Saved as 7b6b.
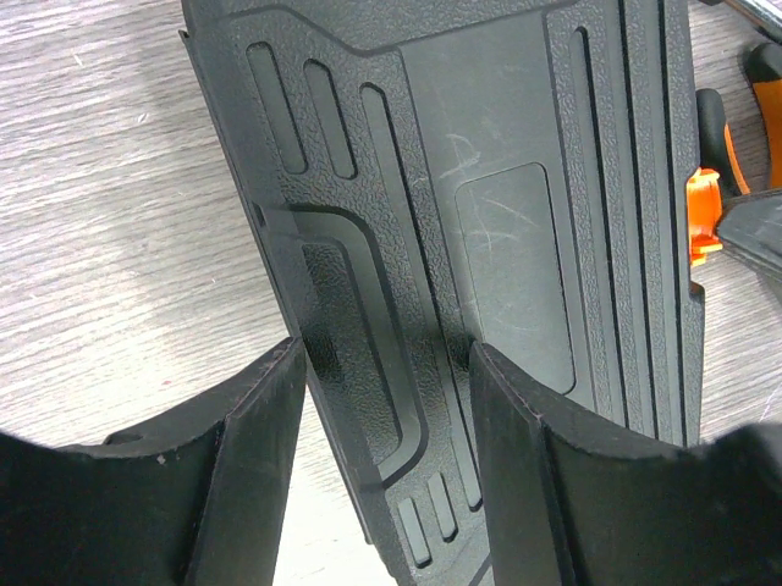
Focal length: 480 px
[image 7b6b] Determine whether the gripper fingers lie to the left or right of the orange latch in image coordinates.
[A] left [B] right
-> [A]
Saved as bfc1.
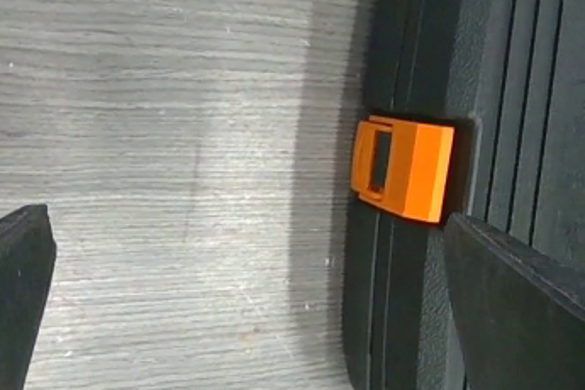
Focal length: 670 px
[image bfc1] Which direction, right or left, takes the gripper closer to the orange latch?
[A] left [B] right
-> [B]
